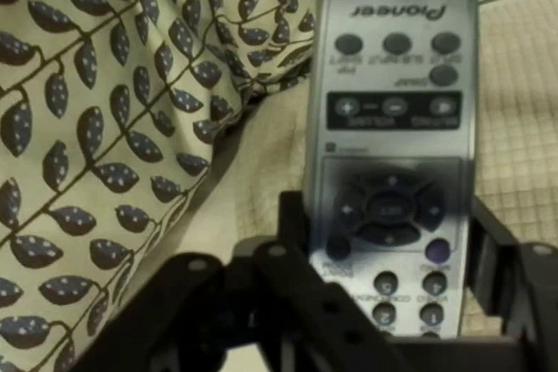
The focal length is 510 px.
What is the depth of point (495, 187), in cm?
22.2
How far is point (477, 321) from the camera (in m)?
0.203
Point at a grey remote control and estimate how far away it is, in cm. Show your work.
Position in the image: (396, 141)
Opposite edges: (308, 119), (474, 127)
Apparent size = sqrt((474 - 308)**2 + (127 - 119)**2) = 166 px
True size ~ 4.5 cm
Distance = focal length * true size / apparent size = 510 * 4.5 / 166 = 13.8 cm
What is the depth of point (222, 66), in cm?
26.8
